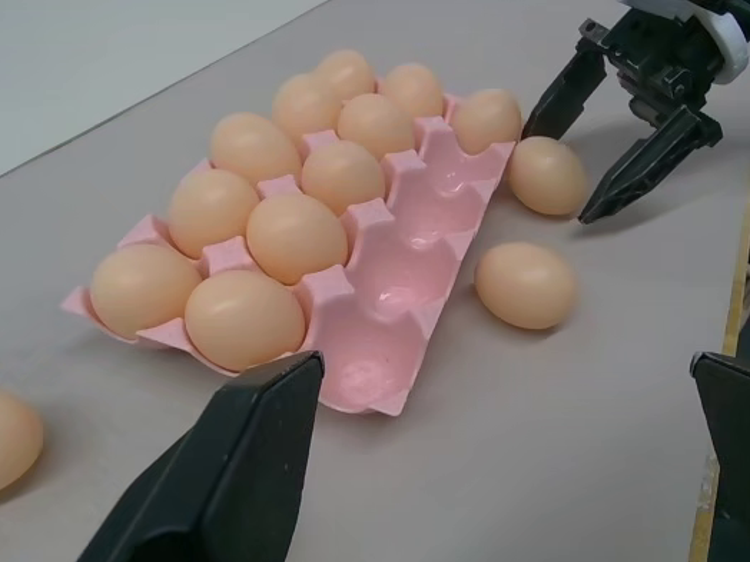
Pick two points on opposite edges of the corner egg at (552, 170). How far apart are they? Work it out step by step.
Physical span: about 3.9 cm
Opposite edges: (532, 210), (565, 145)
Span in pixels = sqrt((565 - 532)^2 + (210 - 145)^2) = 73 px
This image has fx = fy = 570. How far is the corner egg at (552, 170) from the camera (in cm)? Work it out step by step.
Distance = focal length * physical span / span in pixels = 570 * 3.9 / 73 = 30.5 cm
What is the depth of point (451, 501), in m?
0.204
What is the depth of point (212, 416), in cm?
7.1
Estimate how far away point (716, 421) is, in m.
0.096
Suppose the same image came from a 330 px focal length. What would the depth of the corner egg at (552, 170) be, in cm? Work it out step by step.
Distance = focal length * physical span / span in pixels = 330 * 3.9 / 73 = 17.6 cm
